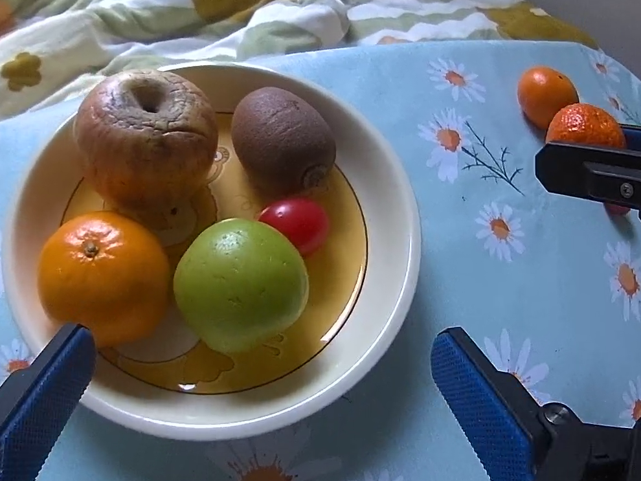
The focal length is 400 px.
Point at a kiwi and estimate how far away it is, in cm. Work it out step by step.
Location: (283, 142)
Opposite edges: (241, 162), (323, 118)
Span in pixels = √((323 − 241)² + (162 − 118)²) = 93 px
True span ≈ 4.8 cm
Distance from the camera = focal length × true span / span in pixels = 400 × 4.8 / 93 = 20.6 cm
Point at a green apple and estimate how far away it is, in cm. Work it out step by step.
Location: (241, 284)
Opposite edges: (182, 315), (297, 250)
Span in pixels = √((297 − 182)² + (315 − 250)²) = 132 px
True span ≈ 5.0 cm
Distance from the camera = focal length × true span / span in pixels = 400 × 5.0 / 132 = 15.2 cm
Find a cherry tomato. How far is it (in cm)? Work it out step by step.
Location: (296, 224)
Opposite edges: (275, 202), (324, 241)
Span in pixels = √((324 − 275)² + (241 − 202)²) = 63 px
True span ≈ 2.9 cm
Distance from the camera = focal length × true span / span in pixels = 400 × 2.9 / 63 = 18.4 cm
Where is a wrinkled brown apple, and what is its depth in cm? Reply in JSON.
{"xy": [146, 138], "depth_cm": 15.5}
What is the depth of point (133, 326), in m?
0.14
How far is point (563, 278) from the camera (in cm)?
20.3
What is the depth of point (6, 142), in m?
0.24
